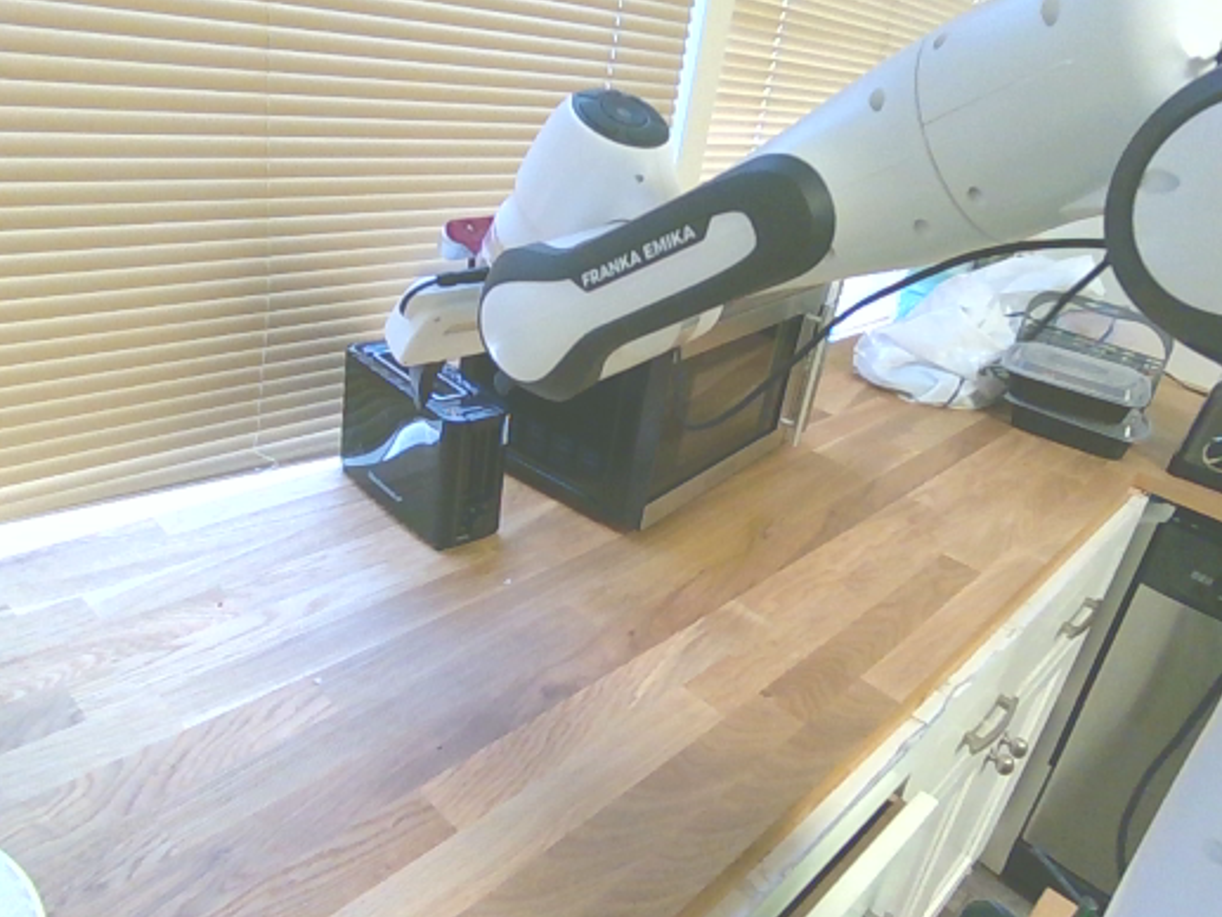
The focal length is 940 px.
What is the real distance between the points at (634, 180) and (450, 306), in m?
0.177
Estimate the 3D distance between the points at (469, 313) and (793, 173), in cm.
33.3
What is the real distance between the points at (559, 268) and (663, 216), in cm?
7.9
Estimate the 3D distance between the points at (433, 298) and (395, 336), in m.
0.050
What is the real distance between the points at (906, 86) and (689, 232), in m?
0.121
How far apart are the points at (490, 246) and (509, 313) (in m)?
0.148
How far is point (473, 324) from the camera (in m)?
0.741
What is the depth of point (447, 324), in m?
0.716
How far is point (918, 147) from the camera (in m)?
0.426
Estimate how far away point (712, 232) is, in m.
0.474
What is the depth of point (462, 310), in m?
0.708
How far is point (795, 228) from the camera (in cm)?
45.0
